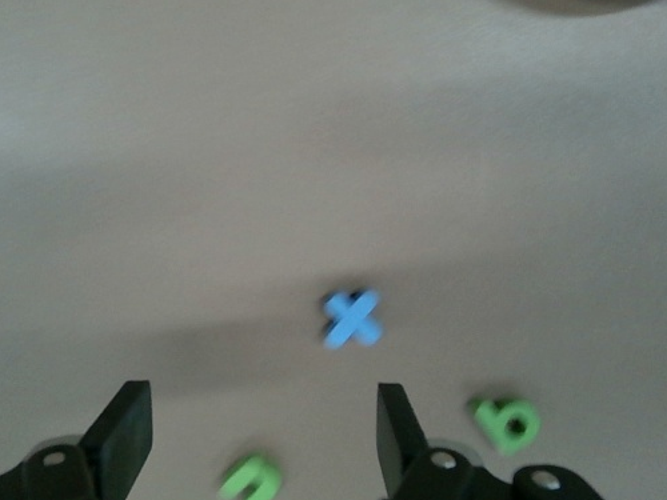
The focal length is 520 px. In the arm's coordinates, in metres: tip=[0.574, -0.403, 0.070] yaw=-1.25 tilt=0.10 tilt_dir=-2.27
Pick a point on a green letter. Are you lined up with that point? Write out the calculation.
Green letter: pixel (251, 480)
Going straight down, the gripper lands at: (264, 332)
Offset right in the picture ≈ -0.009 m
Offset up in the picture ≈ -0.075 m
Picture right, in the arm's axes = (cos(yaw), sin(yaw)) = (cos(-1.25), sin(-1.25)) = (0.315, -0.949)
Picture up, in the arm's axes = (-sin(yaw), cos(yaw)) = (0.949, 0.315)
Move = offset right × picture right + offset up × picture up = -0.009 × (0.315, -0.949) + (-0.075) × (0.949, 0.315) = (-0.074, -0.015) m
Target = tip + move = (0.574, -0.403) + (-0.074, -0.015) = (0.500, -0.418) m
Length of the move = √((-0.074)² + (-0.015)²) = 0.076 m
Lined up (within 0.02 m)? 0.076 ≥ 0.02, so no
